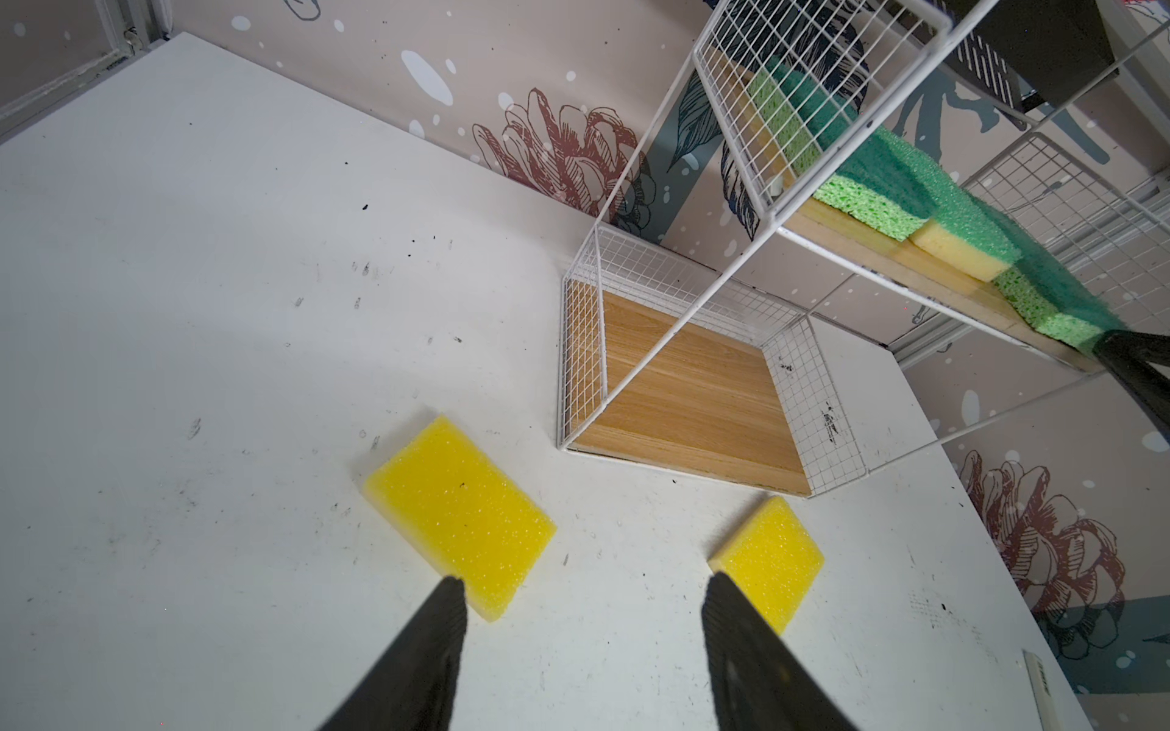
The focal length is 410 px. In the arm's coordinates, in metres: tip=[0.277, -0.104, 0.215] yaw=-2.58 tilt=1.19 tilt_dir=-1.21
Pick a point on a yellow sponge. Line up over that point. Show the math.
Yellow sponge: at (459, 516)
Spot straight below the gripper: (420, 666)
Error right in the picture: about 0.003 m
Error up in the picture: about 0.074 m
Picture right, in the arm's axes = (cos(yaw), sin(yaw)) = (cos(-2.58), sin(-2.58)) = (-0.846, -0.533)
Picture up, in the arm's axes = (-sin(yaw), cos(yaw)) = (0.533, -0.846)
Move = error right * picture right + error up * picture up = 0.003 * (-0.846, -0.533) + 0.074 * (0.533, -0.846) = (0.037, -0.064) m
Goal = tip + move = (0.277, -0.104) + (0.037, -0.064) = (0.314, -0.168) m
Length of the move = sqrt(0.037^2 + (-0.064)^2) = 0.074 m
Lined up to begin with (within 0.02 m)? 0.074 >= 0.02, so no
